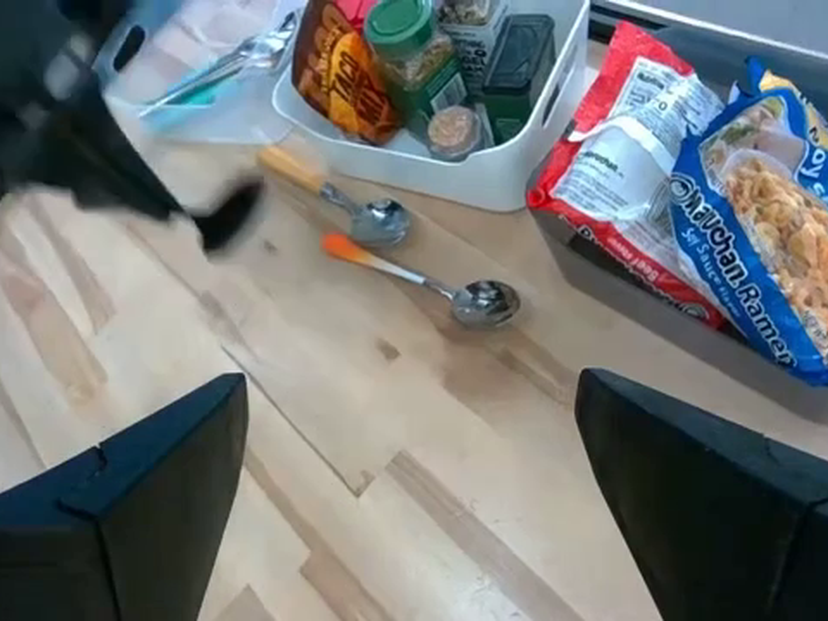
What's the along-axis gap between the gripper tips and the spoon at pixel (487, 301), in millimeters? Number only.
230
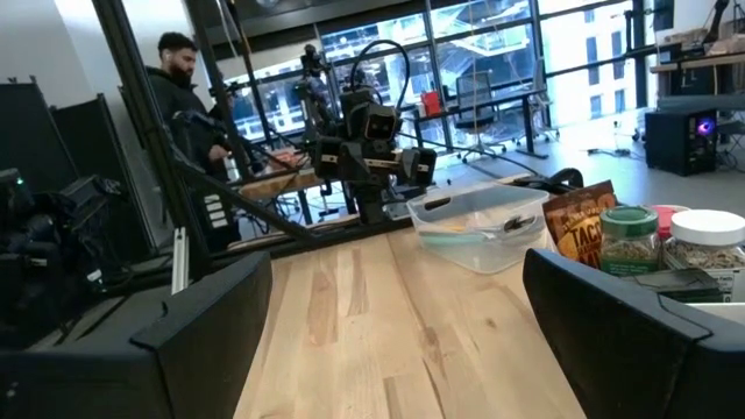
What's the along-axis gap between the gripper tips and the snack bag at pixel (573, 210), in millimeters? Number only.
265
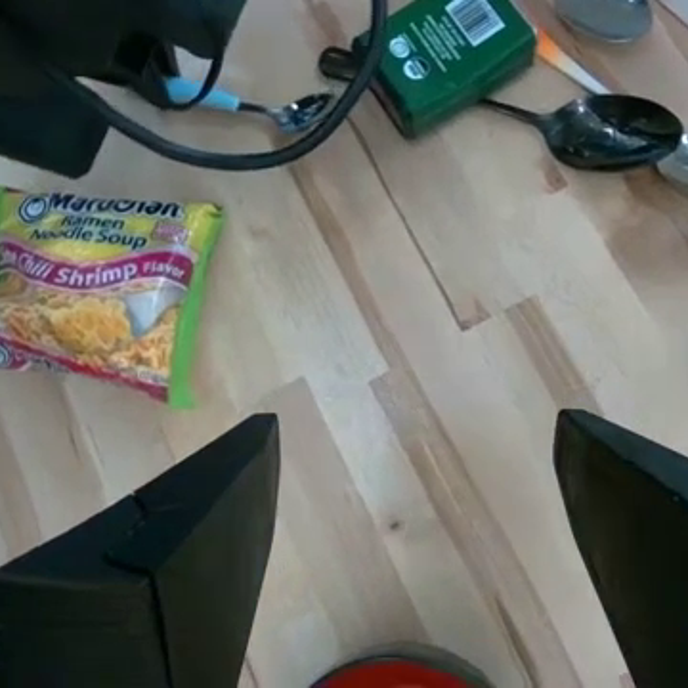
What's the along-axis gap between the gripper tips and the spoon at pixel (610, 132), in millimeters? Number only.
233
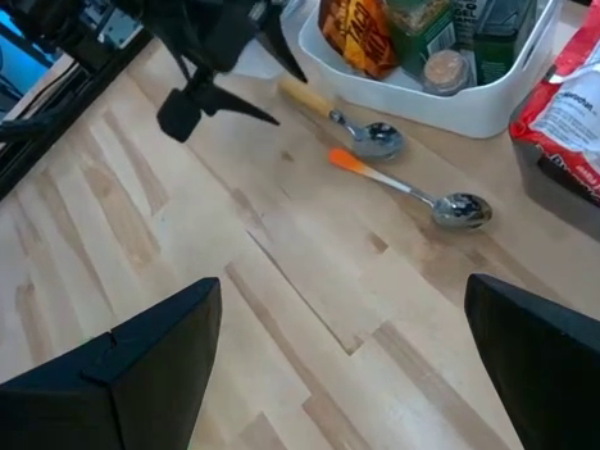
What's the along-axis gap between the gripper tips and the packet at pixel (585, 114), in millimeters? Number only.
160
